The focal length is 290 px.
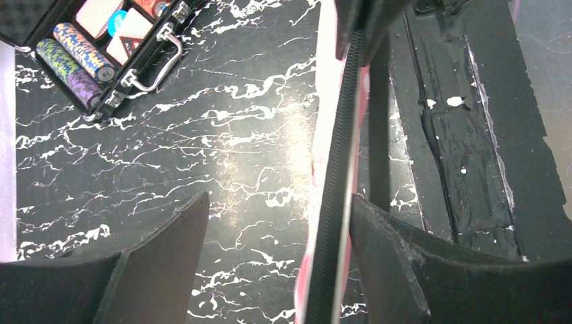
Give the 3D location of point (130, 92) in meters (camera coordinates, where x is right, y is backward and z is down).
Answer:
(-0.263, -0.510, -0.127)

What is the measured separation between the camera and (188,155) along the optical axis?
46.8 cm

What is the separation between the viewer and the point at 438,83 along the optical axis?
387 mm

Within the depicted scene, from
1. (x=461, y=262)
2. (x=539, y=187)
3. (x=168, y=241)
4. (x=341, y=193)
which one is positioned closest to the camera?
(x=461, y=262)

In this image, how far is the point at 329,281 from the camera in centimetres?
11.7

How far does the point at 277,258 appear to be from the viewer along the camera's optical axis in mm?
413

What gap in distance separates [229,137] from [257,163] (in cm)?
6.2

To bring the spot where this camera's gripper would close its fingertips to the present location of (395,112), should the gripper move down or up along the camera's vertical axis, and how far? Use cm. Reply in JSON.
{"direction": "up", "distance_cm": 8.9}

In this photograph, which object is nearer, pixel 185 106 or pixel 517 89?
pixel 517 89

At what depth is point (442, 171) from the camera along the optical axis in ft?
1.231

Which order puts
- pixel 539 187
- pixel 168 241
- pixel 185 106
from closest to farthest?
pixel 168 241, pixel 539 187, pixel 185 106

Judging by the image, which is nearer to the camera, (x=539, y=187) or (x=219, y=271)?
(x=539, y=187)

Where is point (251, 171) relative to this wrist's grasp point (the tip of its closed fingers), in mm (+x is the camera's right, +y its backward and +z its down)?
(-41, -288, -8)

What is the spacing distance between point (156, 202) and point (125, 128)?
0.476 feet

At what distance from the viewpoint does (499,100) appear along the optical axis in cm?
36.2

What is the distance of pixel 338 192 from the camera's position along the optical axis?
4.90 inches

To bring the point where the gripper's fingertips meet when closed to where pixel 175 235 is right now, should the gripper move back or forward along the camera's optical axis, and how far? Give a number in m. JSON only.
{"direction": "back", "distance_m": 0.045}

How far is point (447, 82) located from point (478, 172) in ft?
0.406

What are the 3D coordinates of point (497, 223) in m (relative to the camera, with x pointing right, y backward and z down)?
(0.263, -0.351, 0.071)

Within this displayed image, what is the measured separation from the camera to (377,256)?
0.340ft

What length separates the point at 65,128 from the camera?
0.543m

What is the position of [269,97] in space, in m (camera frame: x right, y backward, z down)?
(-0.016, -0.443, -0.102)

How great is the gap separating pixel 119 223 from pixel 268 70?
1.157ft

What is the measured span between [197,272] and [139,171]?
194mm

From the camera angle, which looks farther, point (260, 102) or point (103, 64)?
point (103, 64)

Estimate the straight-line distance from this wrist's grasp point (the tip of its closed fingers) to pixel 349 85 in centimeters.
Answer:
6.6

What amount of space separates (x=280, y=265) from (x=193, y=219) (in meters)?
0.310
